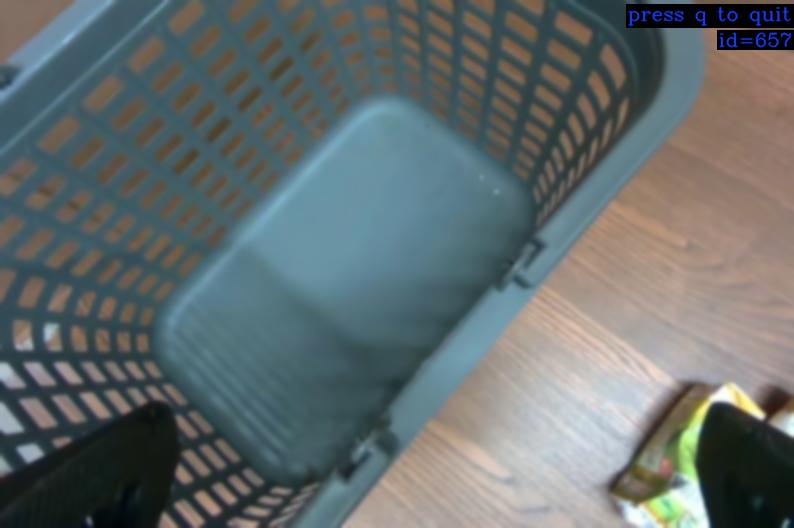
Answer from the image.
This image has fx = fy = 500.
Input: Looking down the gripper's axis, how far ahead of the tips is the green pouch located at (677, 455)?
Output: Close to 21.3 cm.
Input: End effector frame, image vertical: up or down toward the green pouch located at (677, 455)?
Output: The gripper should go down.
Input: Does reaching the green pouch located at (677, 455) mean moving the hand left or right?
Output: Right, I think.
